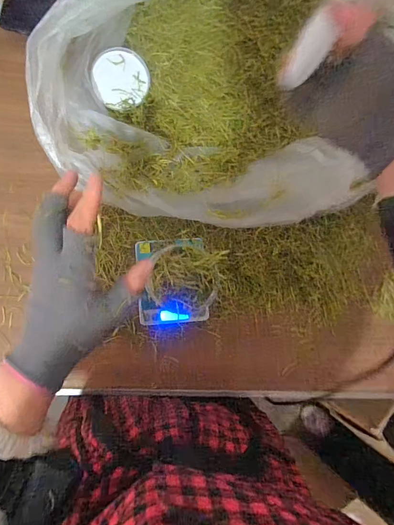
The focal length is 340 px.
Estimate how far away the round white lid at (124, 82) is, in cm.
50.4
